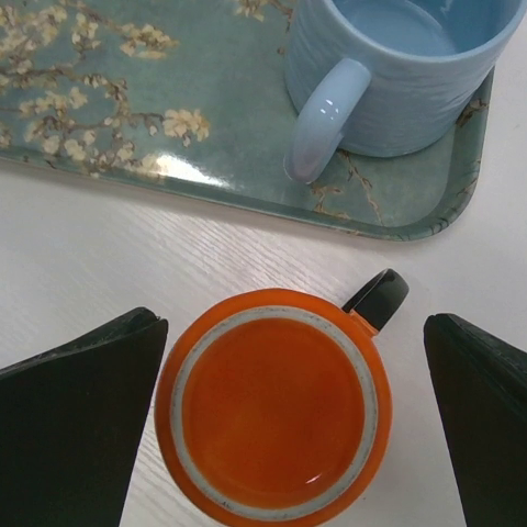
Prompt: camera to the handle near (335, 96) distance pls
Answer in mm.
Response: I'd estimate 180mm.

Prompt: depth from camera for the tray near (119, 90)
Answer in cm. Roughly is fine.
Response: Somewhere near 26cm.

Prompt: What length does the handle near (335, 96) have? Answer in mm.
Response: close to 55mm

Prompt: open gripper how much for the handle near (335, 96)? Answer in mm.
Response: 17mm wide.

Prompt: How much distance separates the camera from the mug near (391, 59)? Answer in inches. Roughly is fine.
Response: Somewhere near 7in.

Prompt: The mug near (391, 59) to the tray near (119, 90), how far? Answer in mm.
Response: Around 155mm.

